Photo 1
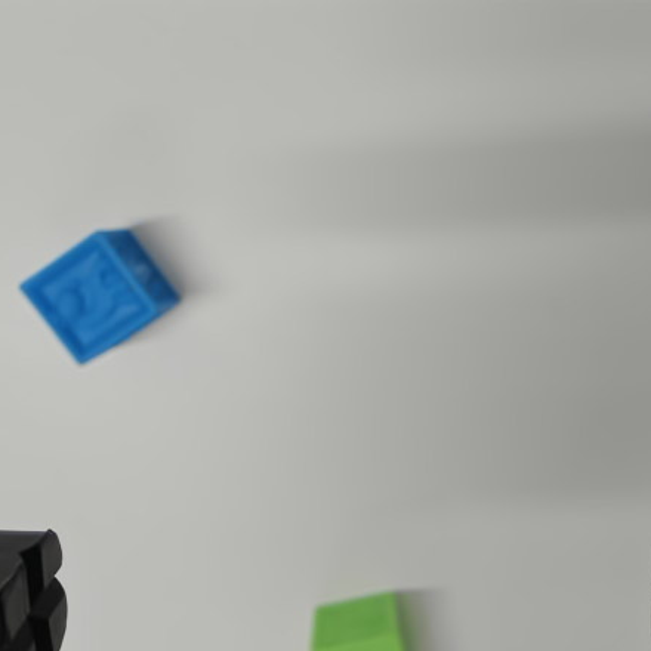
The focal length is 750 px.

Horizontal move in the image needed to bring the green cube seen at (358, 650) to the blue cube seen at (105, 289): left.
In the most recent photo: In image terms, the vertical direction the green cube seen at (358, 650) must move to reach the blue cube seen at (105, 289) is up.
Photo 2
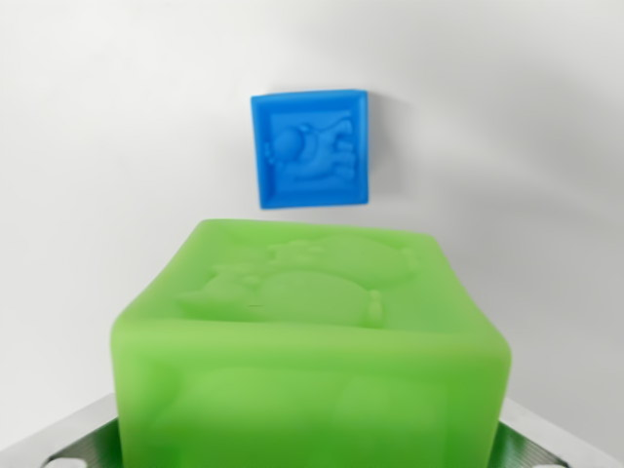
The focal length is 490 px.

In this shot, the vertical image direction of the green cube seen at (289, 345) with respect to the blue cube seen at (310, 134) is down.
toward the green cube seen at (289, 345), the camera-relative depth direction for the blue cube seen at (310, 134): closer
